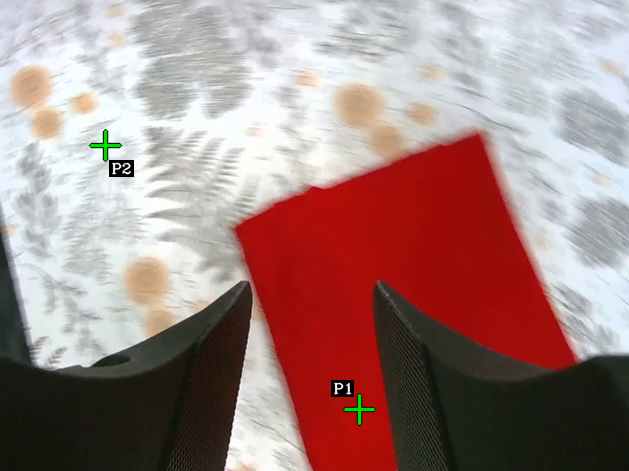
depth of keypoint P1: 30.3 cm
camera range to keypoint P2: 34.3 cm
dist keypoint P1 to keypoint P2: 31.4 cm
